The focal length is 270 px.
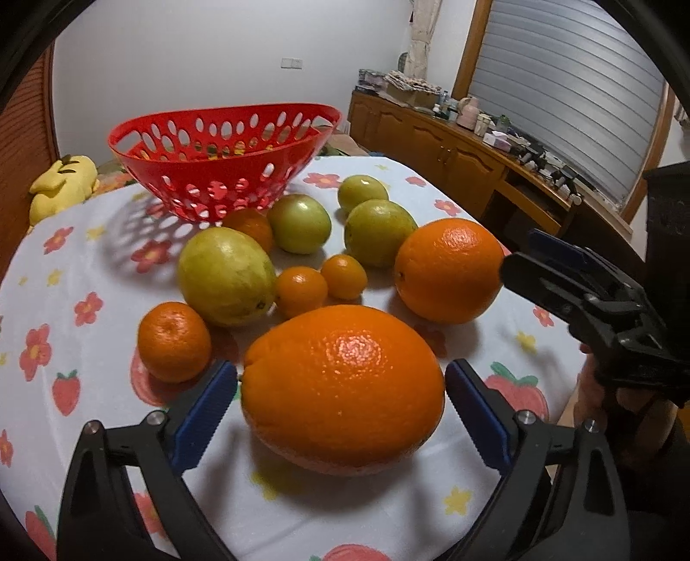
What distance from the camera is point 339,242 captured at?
0.252m

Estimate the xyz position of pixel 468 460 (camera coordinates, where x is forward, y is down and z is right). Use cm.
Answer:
(12.9, 11.2, 8.1)

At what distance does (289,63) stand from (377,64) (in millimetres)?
809

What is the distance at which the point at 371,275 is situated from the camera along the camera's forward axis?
0.749 feet

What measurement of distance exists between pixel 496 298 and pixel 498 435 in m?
0.214

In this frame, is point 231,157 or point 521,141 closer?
point 231,157

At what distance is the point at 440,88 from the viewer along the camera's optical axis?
4.609ft

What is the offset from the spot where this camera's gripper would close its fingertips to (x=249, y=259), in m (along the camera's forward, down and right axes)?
(0.009, -0.050, -0.052)

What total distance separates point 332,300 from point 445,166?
4.946 ft

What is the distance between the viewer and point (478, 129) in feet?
4.271

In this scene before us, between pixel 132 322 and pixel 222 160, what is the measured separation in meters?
0.133

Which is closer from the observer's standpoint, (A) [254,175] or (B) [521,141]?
(A) [254,175]

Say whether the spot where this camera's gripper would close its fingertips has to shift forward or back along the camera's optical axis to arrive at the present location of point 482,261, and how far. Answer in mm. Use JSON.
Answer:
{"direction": "forward", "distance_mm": 22}

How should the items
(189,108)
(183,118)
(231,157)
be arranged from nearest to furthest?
1. (231,157)
2. (183,118)
3. (189,108)

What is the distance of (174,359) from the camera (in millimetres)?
111

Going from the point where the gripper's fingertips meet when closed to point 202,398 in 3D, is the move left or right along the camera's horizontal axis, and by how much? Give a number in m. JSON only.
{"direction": "left", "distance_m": 0.049}

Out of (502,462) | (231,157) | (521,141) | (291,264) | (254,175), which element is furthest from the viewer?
(521,141)

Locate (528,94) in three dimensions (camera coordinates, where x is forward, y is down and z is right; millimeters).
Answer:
(1038, -1235, 1195)

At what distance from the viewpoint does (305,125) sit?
0.304 m

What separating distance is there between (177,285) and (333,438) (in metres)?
0.171

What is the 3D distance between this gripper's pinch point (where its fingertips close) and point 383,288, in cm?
10.0

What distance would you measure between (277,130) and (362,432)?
35.5cm

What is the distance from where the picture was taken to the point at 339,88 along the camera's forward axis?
70.99 inches

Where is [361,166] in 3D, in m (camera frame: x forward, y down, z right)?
(0.402, -0.195, 0.030)

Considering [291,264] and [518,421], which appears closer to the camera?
[518,421]

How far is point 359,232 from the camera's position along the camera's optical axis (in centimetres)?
20.2

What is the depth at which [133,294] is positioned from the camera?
0.535 ft
